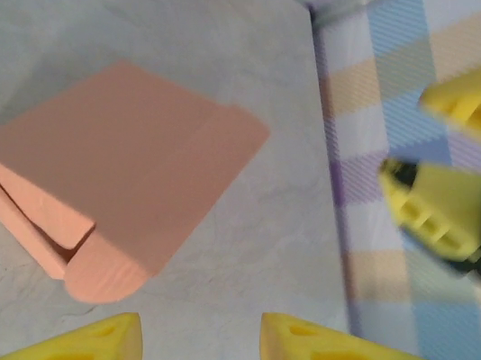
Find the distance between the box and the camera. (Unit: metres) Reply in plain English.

Estimated at 0.189 m.

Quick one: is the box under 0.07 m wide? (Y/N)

N.

